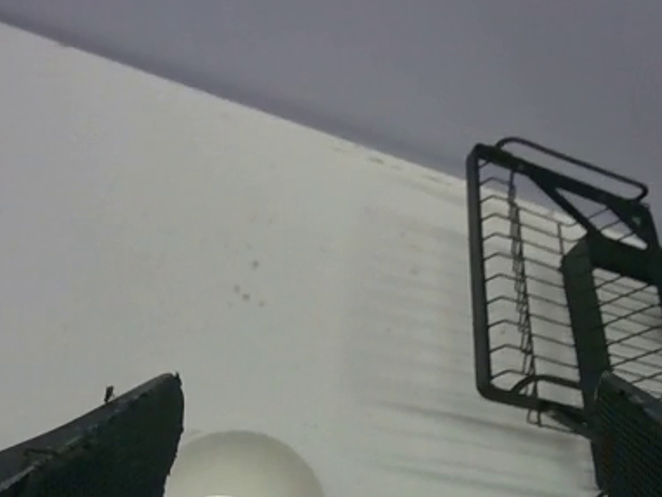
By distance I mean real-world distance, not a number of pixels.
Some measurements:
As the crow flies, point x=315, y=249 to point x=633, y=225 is 33.1 centimeters.
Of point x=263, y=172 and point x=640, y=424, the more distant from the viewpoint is point x=263, y=172.
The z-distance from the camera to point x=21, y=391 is 49.3 centimeters.
